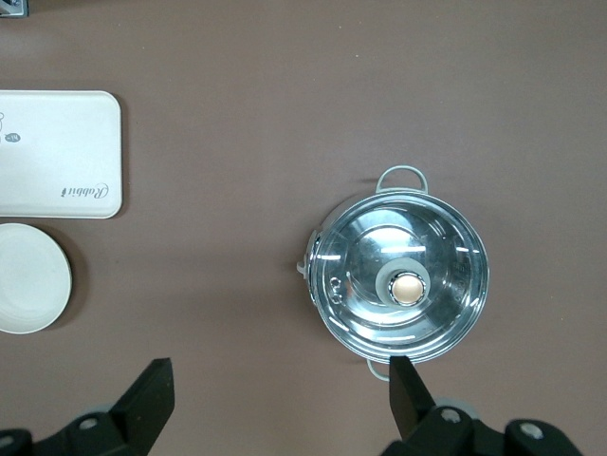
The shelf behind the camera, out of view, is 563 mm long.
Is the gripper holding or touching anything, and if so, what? The gripper doesn't appear to be holding anything.
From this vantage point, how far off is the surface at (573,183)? I'd estimate 60.8 cm.
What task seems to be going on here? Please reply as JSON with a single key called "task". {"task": "unclear, possibly getting ready to handle the lidded pot"}
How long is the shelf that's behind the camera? 563 mm long
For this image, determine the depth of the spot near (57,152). It's 64.5 cm away.
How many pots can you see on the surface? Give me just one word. One
